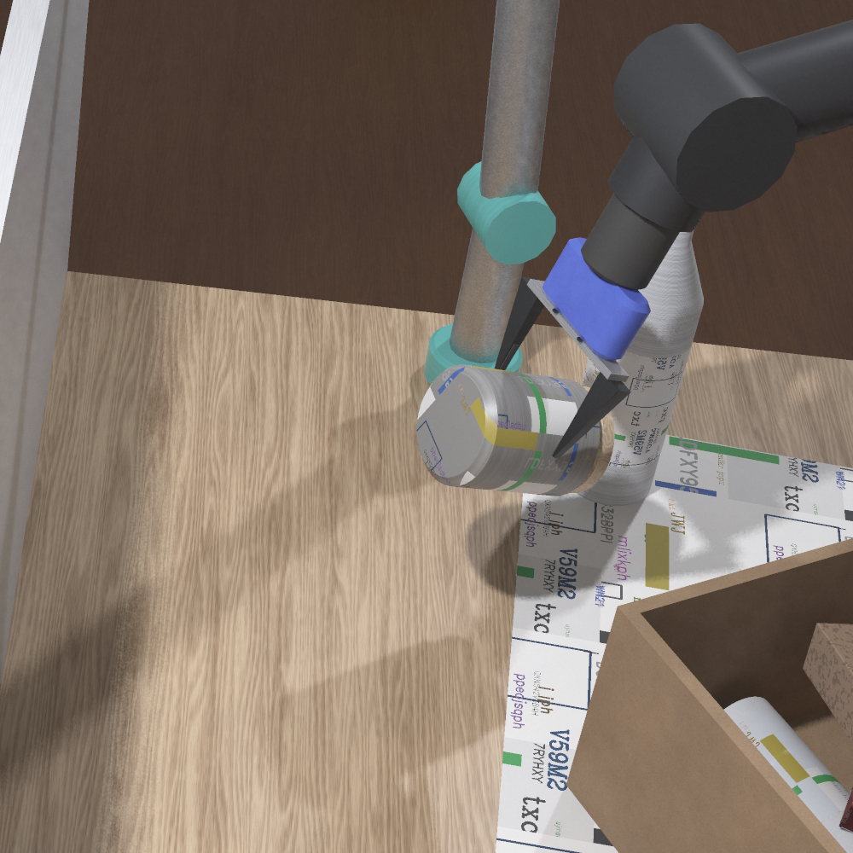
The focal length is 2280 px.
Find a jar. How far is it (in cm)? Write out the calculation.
Pixel: (508, 432)
Opposite edges: (417, 420), (612, 446)
Size in the image = sqrt((612 - 417)^2 + (446 - 420)^2) = 197 px
Real size: about 14.3 cm
Distance = focal length * real size / size in the image = 2280 * 14.3 / 197 = 165.5 cm
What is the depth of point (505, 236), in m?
1.826
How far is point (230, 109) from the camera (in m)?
4.010
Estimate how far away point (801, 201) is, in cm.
407.9
